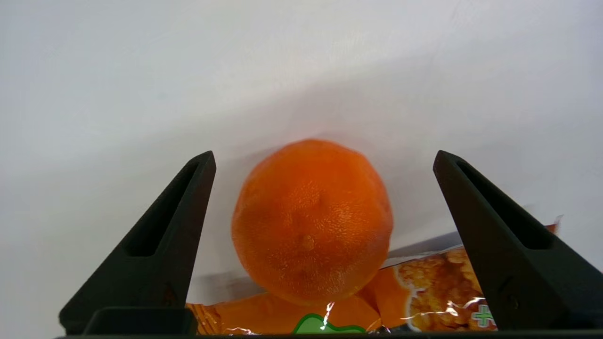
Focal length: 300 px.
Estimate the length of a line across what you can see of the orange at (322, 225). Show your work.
True span ≈ 6.7 cm
Opposite edges: (238, 197), (388, 248)
Apparent span = √((388 − 238)² + (248 − 197)²) = 158 px
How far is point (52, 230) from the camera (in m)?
0.197
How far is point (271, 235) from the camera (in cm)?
11.8
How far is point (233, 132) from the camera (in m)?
0.180
